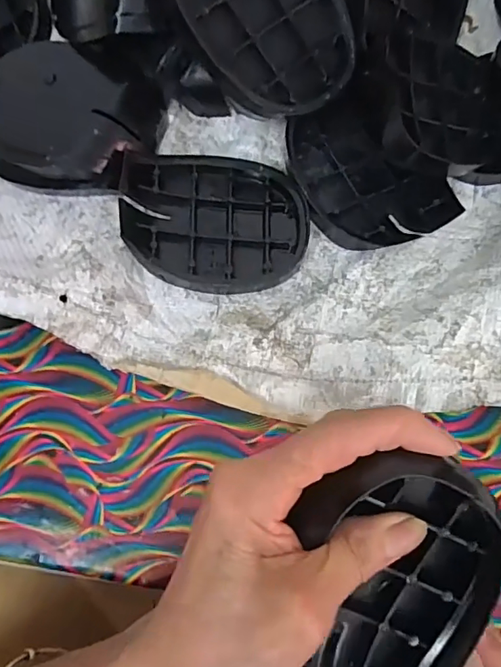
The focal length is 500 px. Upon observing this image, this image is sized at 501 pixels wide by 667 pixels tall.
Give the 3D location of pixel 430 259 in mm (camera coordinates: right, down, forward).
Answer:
(120, -49, 331)

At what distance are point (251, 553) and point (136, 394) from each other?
173mm

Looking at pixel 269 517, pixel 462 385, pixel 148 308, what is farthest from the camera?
pixel 148 308

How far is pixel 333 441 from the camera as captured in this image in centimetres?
17.8

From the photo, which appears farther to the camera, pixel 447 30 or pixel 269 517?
pixel 447 30

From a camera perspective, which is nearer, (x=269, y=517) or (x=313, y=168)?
(x=269, y=517)

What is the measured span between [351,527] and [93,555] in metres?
0.180

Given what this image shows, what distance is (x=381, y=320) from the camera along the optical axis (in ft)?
1.035

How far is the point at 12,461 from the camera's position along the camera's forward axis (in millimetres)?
311

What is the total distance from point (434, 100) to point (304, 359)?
0.187m

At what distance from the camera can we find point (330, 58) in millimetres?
309

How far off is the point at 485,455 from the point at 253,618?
202mm

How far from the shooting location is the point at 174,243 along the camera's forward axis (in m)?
0.336

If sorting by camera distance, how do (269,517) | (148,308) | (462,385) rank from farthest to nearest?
(148,308), (462,385), (269,517)

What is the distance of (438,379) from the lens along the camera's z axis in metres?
0.300

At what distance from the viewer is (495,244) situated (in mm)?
324

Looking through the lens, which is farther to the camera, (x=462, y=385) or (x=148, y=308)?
(x=148, y=308)

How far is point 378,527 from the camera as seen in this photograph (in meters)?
0.188

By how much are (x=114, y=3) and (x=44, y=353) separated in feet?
0.737

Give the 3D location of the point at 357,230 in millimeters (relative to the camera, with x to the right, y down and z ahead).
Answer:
(74, -71, 343)

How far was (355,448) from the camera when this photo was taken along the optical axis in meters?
0.178

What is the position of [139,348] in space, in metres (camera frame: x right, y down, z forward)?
(-0.072, 0.009, 0.321)

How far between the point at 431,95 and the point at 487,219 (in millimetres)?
89
